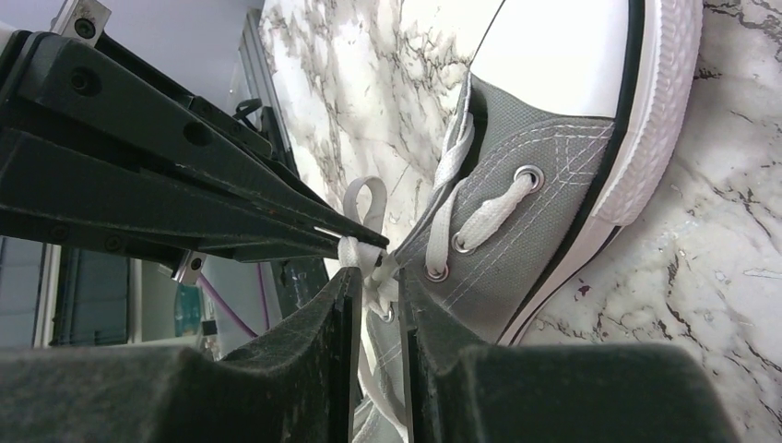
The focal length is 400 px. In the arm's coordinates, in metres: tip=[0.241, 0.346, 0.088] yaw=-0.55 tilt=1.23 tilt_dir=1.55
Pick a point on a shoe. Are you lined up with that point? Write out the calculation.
Shoe: at (565, 125)
Spot straight below the gripper: (511, 269)
Gap right in the image: about 0.058 m
Gap up in the image: about 0.046 m
Image right, in the arm's axes = (cos(yaw), sin(yaw)) = (cos(-0.55), sin(-0.55)) = (0.853, -0.523)
Image up, in the arm's axes = (-sin(yaw), cos(yaw)) = (0.523, 0.853)
Move = gap right * image right + gap up * image up = 0.058 * (0.853, -0.523) + 0.046 * (0.523, 0.853) = (0.074, 0.009) m
New position = tip + move = (0.241, 0.346) + (0.074, 0.009) = (0.315, 0.355) m
Length of the move = sqrt(0.074^2 + 0.009^2) = 0.075 m
Lined up (within 0.02 m)? 0.075 >= 0.02, so no
